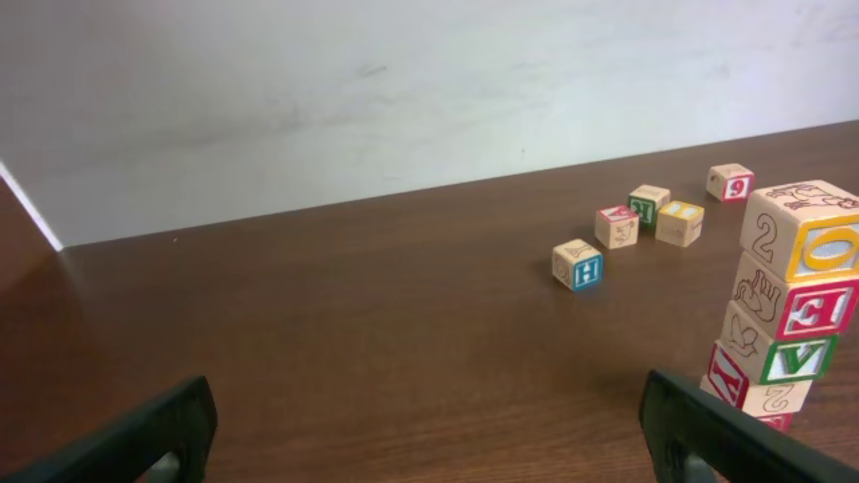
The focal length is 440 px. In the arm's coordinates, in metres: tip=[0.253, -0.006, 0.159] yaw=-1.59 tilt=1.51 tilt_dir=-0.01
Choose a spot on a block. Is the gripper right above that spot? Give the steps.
Block: pixel (800, 222)
Where the gripper would land: below the picture
Gap right in the picture ≈ 0.141 m
Gap up in the picture ≈ 0.083 m
Picture right, in the arm's axes = (cos(yaw), sin(yaw)) = (cos(-1.59), sin(-1.59)) = (-0.019, -1.000)
Picture up, in the arm's axes = (-sin(yaw), cos(yaw)) = (1.000, -0.019)
Move = gap right × picture right + gap up × picture up = 0.141 × (-0.019, -1.000) + 0.083 × (1.000, -0.019) = (0.080, -0.143) m
Goal = tip + move = (0.253, -0.006) + (0.080, -0.143) = (0.333, -0.149) m
Distance to move = √(0.080² + (-0.143)²) = 0.164 m
Lined up (within 0.02 m)? 0.164 ≥ 0.02, so no
